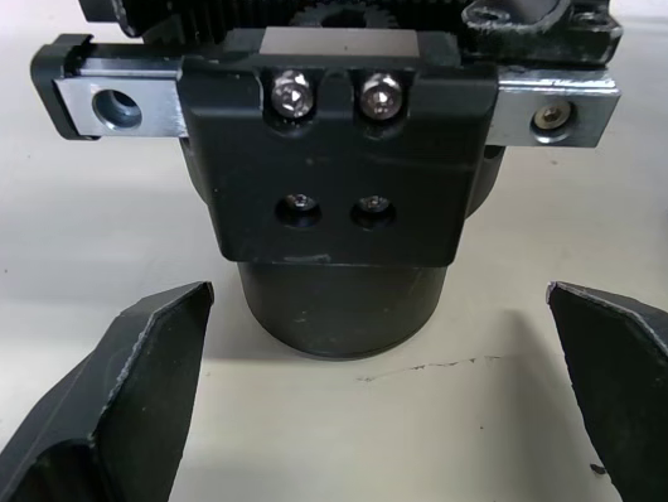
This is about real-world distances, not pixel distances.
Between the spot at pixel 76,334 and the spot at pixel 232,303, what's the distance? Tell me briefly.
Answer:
They're about 3.7 cm apart.
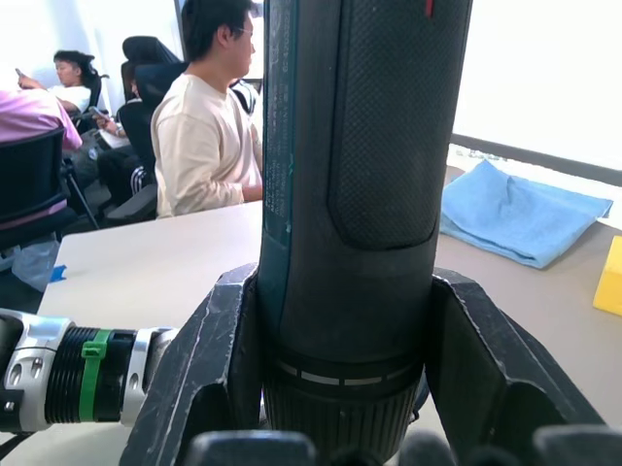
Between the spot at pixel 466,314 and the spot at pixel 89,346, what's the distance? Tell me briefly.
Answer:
They're about 24.1 cm apart.
